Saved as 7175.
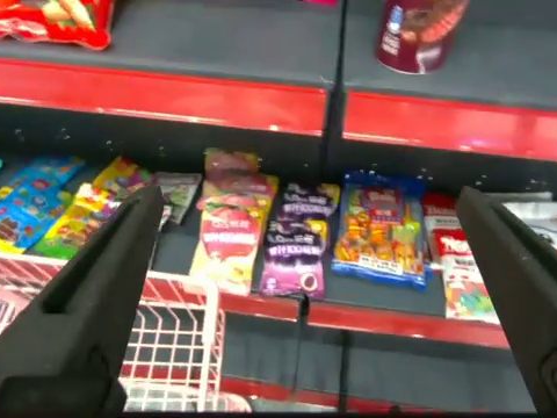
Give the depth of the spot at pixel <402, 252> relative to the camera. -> Roughly 65.0 centimeters.
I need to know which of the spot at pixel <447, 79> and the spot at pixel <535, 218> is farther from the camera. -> The spot at pixel <535, 218>.
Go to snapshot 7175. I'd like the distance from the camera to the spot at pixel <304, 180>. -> Roughly 80.8 centimeters.
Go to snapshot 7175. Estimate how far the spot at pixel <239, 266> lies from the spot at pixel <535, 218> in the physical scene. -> Roughly 55.3 centimeters.
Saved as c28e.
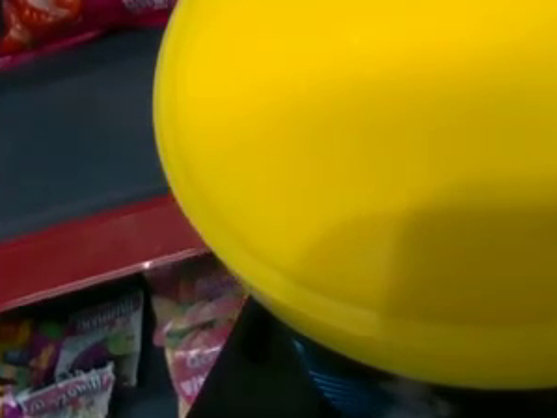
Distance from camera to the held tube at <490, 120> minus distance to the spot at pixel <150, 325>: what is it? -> Roughly -75.3 centimeters.
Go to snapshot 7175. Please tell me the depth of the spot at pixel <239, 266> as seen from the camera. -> Roughly 64.9 centimeters.
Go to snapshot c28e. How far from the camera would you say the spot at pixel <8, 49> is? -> Roughly 48.4 centimeters.
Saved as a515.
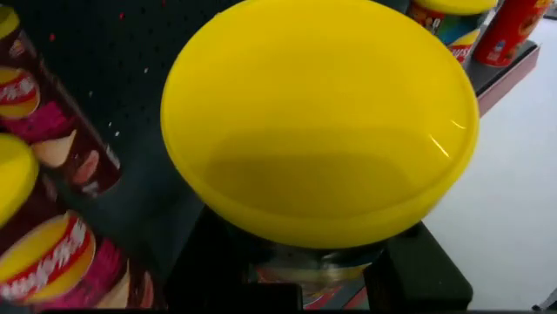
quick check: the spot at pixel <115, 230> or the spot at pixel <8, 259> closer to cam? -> The spot at pixel <8, 259>.
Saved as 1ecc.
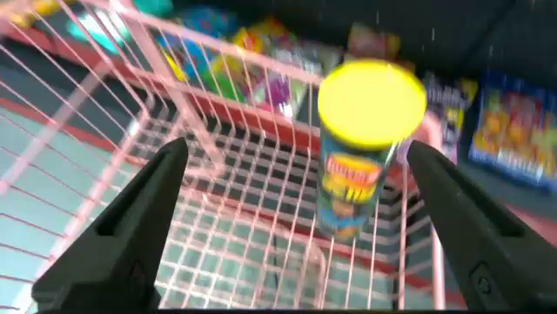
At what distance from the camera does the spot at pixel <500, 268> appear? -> Roughly 7.2 centimeters.
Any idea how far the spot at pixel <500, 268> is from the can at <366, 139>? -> Roughly 12.0 centimeters.
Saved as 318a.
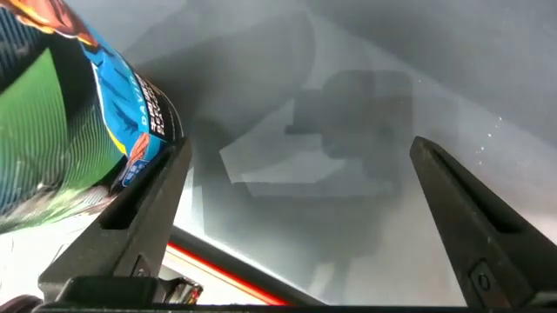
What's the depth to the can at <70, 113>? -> Roughly 6.9 centimeters.
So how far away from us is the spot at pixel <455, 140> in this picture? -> Roughly 16.0 centimeters.
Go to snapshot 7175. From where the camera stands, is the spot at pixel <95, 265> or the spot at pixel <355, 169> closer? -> The spot at pixel <95, 265>.
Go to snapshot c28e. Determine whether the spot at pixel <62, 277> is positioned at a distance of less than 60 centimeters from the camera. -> Yes.
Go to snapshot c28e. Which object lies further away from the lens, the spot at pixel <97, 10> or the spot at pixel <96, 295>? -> The spot at pixel <96, 295>.
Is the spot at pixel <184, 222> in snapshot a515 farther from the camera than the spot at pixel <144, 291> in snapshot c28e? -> No.
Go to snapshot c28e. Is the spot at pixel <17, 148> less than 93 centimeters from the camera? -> Yes.
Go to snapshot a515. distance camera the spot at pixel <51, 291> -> Roughly 14.1 centimeters.
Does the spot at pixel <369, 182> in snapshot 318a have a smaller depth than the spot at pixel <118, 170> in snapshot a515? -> Yes.
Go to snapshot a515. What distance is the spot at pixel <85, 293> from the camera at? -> Roughly 16.1 centimeters.
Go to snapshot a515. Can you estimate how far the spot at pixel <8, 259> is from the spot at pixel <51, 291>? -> Roughly 3.4 centimeters.
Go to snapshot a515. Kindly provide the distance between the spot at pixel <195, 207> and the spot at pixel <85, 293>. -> Roughly 18.3 centimeters.
